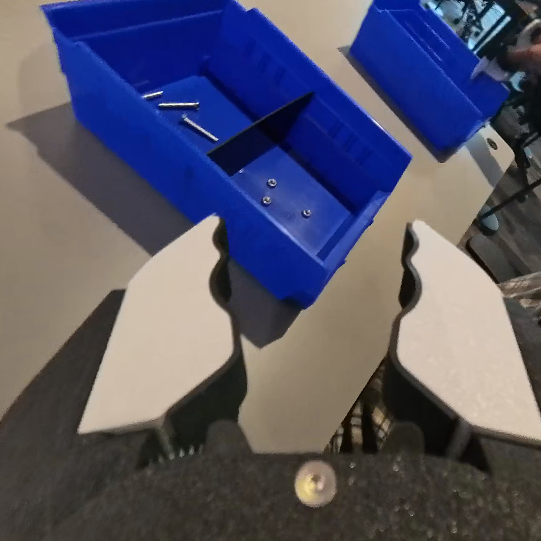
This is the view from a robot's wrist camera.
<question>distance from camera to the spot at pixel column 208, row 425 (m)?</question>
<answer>0.074 m</answer>
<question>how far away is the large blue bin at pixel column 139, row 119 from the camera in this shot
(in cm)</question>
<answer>27.5 cm</answer>
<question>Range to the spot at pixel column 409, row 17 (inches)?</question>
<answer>25.4 in</answer>
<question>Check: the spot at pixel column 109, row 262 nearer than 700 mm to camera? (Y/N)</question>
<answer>Y</answer>
